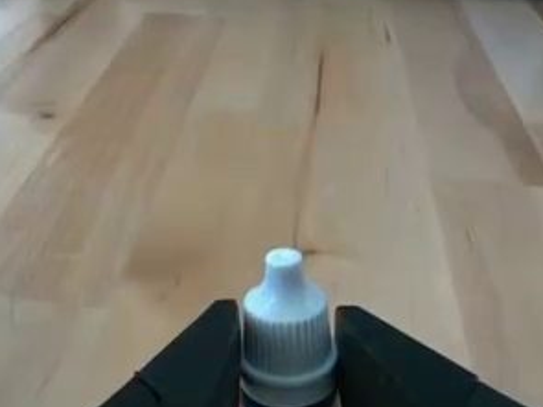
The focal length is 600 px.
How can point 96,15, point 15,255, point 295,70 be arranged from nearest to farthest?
point 15,255 < point 295,70 < point 96,15

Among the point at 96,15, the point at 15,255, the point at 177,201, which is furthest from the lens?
the point at 96,15

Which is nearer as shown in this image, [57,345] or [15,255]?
[57,345]

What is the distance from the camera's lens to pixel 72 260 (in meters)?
0.162

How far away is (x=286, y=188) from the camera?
0.649 ft

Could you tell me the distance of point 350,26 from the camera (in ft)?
1.062

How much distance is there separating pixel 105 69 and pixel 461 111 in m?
0.153

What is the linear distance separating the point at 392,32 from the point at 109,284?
0.747 ft

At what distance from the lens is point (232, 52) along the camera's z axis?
0.937 ft

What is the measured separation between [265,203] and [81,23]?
0.174m

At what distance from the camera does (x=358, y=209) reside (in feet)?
0.631

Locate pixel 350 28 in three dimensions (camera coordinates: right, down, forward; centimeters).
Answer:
(4.1, -9.2, 32.1)

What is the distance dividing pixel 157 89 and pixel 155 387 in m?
0.195

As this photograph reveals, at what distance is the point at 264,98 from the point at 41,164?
0.095 m

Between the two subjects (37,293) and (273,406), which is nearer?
(273,406)

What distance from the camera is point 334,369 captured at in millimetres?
103

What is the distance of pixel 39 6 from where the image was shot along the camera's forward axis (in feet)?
1.045

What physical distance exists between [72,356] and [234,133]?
11.3 centimetres

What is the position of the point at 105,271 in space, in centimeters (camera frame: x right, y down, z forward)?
(-4.5, 1.9, 15.9)

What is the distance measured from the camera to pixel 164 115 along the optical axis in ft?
0.758

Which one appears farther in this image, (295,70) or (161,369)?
(295,70)

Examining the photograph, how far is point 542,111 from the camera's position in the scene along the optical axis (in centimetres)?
26.0

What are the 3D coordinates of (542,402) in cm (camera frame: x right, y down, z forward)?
(6.1, 4.5, 13.8)
